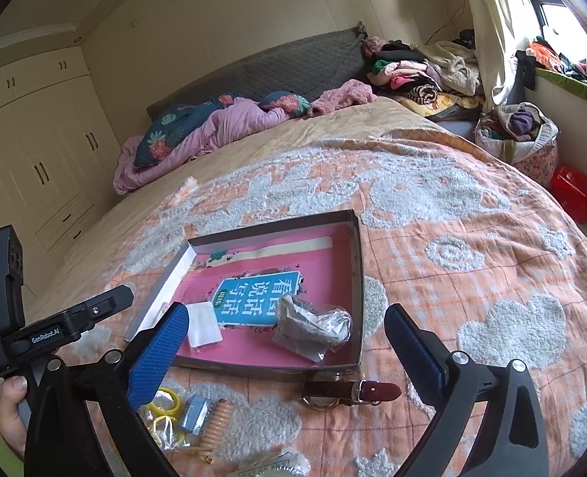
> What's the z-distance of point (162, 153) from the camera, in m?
1.354 m
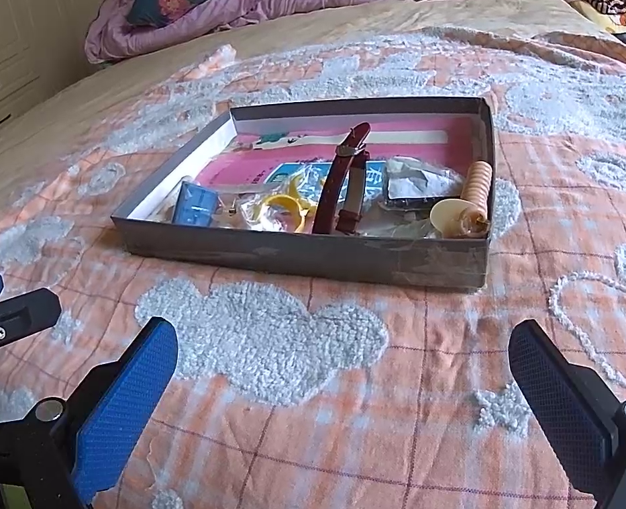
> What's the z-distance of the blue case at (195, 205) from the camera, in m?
0.314 m
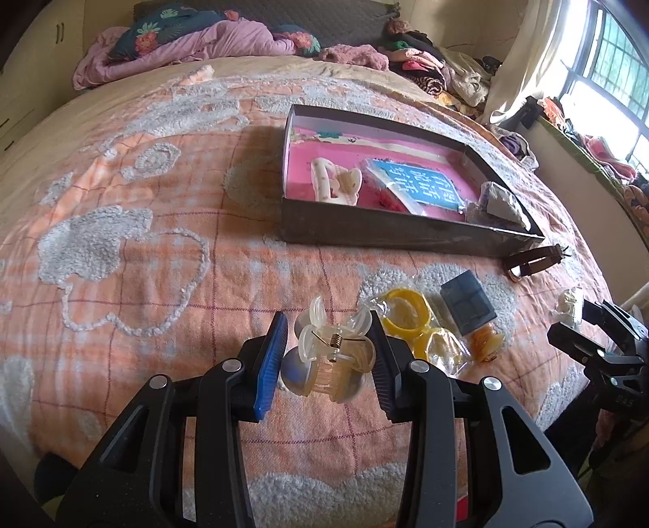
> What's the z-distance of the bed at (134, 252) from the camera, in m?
0.148 m
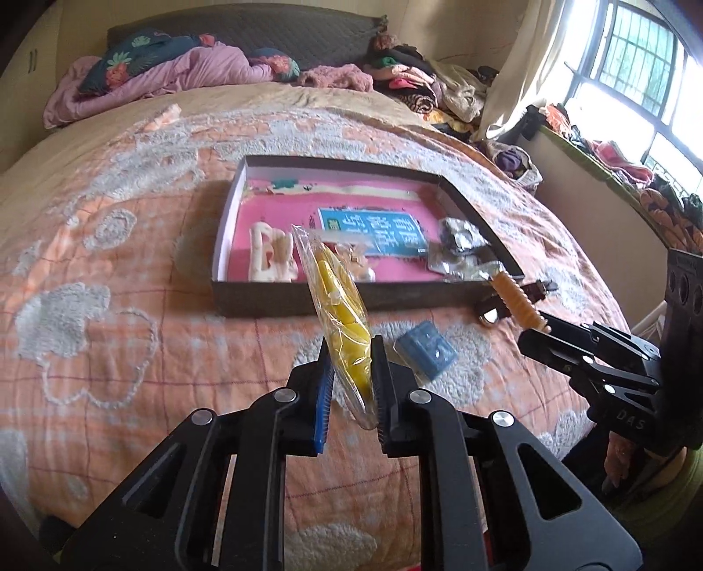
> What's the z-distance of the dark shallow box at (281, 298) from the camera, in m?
0.189 m
